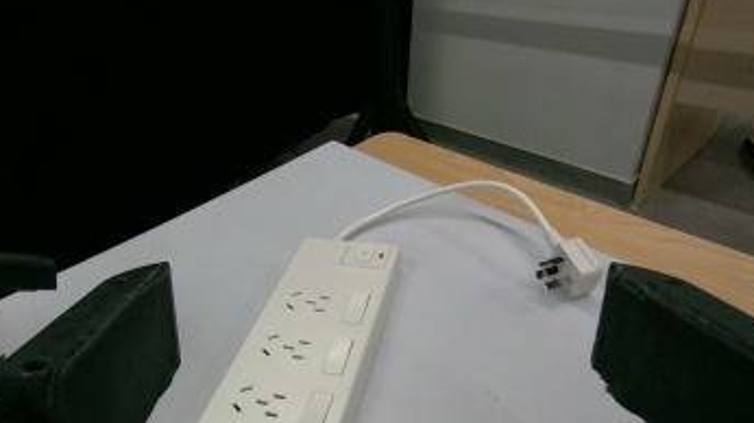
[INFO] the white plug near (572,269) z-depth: 34 cm
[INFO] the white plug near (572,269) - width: 4 cm
